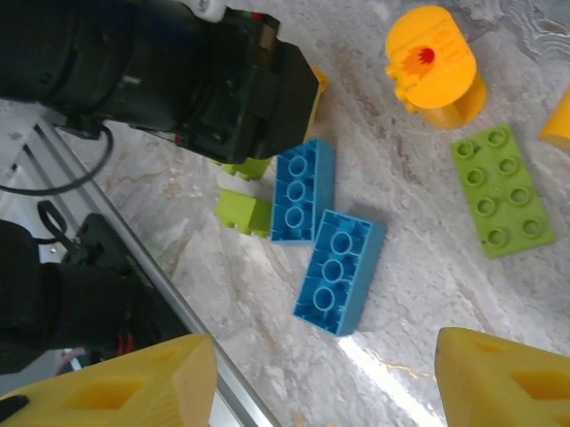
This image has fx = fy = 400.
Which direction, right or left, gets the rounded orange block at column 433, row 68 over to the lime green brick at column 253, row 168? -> Left
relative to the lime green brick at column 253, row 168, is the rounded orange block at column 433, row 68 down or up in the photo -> Up
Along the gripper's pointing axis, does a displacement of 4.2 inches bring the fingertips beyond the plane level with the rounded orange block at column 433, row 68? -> No
